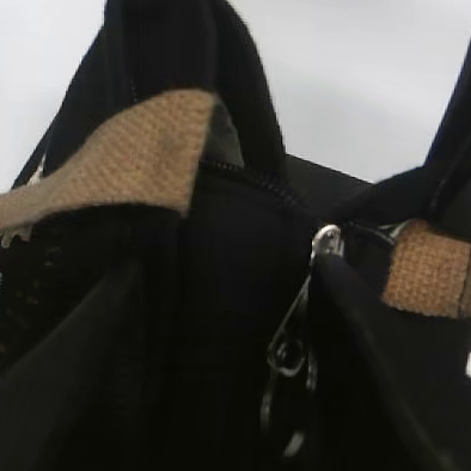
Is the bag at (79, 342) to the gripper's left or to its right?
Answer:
Left.
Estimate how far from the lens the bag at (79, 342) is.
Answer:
~3.4 inches.
